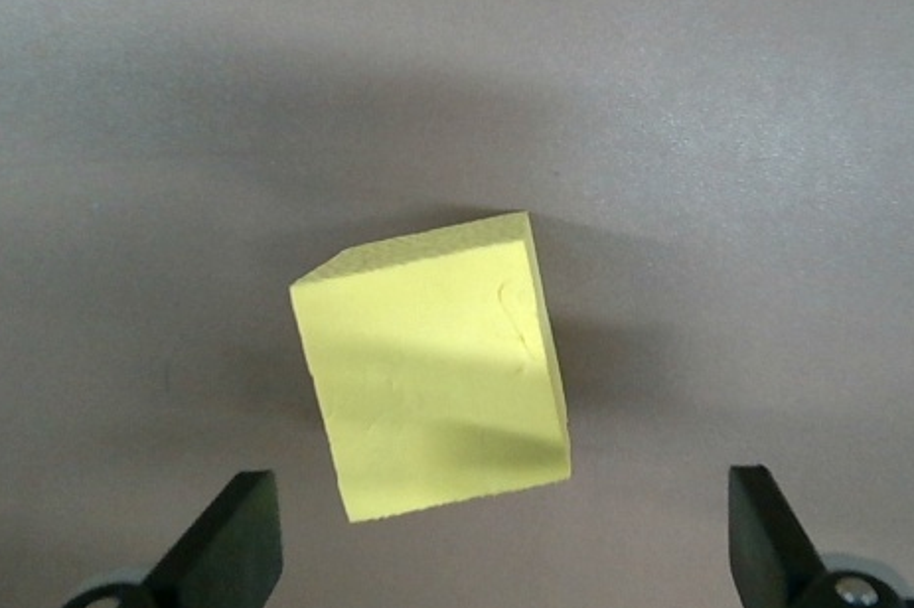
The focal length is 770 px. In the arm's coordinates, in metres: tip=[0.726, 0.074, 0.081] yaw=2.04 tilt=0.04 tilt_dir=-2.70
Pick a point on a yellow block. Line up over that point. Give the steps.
Yellow block: pixel (435, 366)
Going straight down, the gripper lands at: (510, 431)
Offset right in the picture ~ -0.018 m
Offset up in the picture ~ 0.017 m
Picture right, in the arm's axes = (cos(yaw), sin(yaw)) = (cos(2.04), sin(2.04)) = (-0.452, 0.892)
Picture up, in the arm's axes = (-sin(yaw), cos(yaw)) = (-0.892, -0.452)
Move = offset right * picture right + offset up * picture up = -0.018 * (-0.452, 0.892) + 0.017 * (-0.892, -0.452) = (-0.007, -0.024) m
Goal = tip + move = (0.726, 0.074) + (-0.007, -0.024) = (0.719, 0.050) m
Distance to move = sqrt((-0.007)**2 + (-0.024)**2) = 0.025 m
Already lined up (within 0.02 m)? 0.025 >= 0.02, so no
